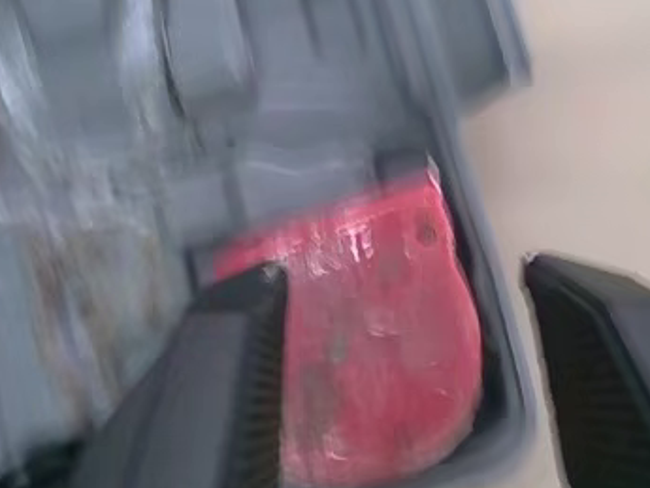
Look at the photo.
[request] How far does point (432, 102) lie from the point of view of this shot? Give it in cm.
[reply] 17.8 cm.
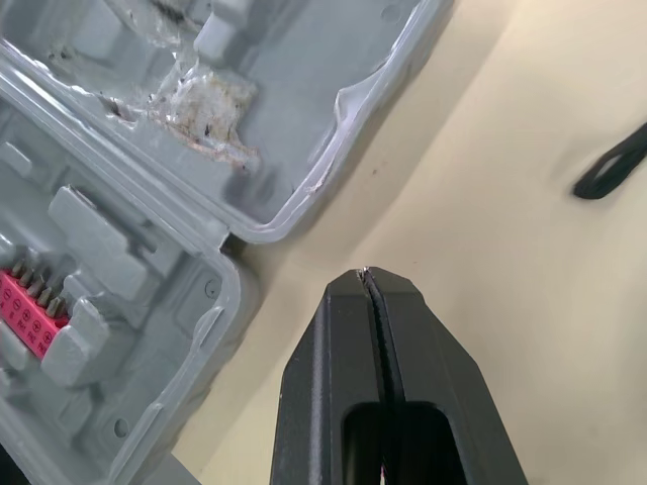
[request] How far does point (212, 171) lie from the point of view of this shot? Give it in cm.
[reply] 14.8 cm.
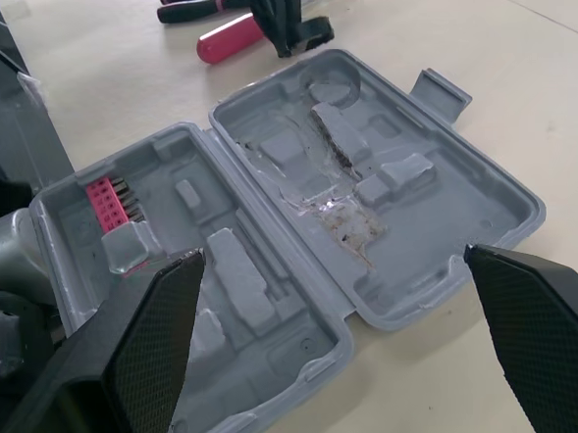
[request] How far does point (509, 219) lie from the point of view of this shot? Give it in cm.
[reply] 21.1 cm.
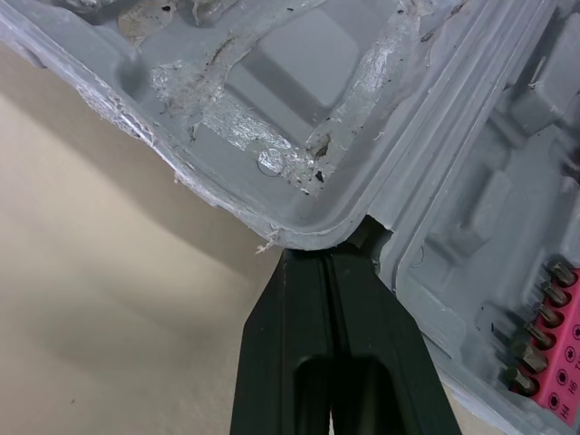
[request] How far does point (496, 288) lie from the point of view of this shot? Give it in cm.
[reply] 11.9 cm.
